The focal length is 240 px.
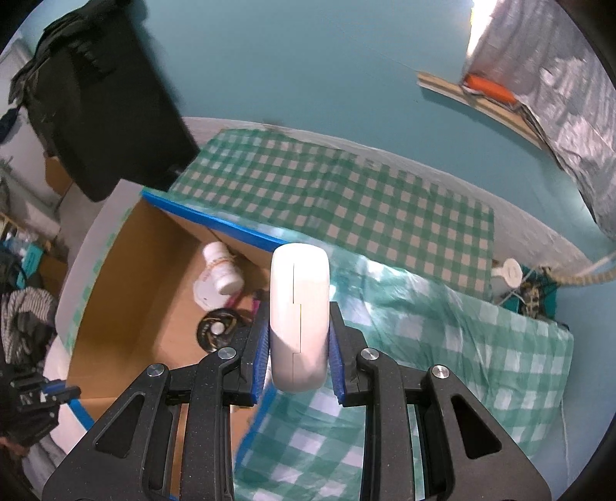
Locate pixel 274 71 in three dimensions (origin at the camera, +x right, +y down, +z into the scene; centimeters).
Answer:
(-7.2, -54.9, 58.1)

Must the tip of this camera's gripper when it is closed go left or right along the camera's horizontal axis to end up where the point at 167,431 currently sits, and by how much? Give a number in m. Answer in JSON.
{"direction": "left", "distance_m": 0.039}

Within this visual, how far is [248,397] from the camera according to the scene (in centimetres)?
6.1

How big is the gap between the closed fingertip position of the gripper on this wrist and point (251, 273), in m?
0.18

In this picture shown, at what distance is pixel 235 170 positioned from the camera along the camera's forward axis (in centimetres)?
83.2

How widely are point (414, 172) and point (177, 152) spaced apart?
42.98 inches

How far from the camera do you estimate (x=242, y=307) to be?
0.28 m

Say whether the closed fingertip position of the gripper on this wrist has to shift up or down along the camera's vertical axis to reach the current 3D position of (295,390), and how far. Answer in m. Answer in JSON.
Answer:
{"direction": "down", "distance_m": 0.032}

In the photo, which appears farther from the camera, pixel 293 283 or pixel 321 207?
pixel 321 207

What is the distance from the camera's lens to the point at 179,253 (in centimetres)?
32.0

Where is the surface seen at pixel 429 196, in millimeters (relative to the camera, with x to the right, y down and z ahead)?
(427, -173, 678)

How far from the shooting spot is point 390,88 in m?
0.49

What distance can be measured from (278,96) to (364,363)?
824mm

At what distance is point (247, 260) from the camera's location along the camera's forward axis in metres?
0.30

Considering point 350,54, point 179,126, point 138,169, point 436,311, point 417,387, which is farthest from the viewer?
point 179,126

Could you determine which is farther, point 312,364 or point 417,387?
point 312,364

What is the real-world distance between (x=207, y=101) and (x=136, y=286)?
879 mm

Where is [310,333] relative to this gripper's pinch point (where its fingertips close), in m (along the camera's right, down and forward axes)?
(0.004, 0.000, -0.029)

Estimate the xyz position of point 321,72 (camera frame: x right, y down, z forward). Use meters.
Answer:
(0.066, -0.499, 0.532)

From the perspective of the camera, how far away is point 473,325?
23.4 cm

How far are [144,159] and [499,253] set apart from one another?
167.0cm

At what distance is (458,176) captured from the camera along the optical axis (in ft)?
2.04

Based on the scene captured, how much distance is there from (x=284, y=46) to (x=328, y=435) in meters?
0.83

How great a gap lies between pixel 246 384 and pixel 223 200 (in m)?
0.78

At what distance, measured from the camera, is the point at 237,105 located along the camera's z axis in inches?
30.78

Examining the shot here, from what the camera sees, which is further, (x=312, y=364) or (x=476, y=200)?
(x=476, y=200)

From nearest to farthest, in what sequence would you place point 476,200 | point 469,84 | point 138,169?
1. point 469,84
2. point 476,200
3. point 138,169
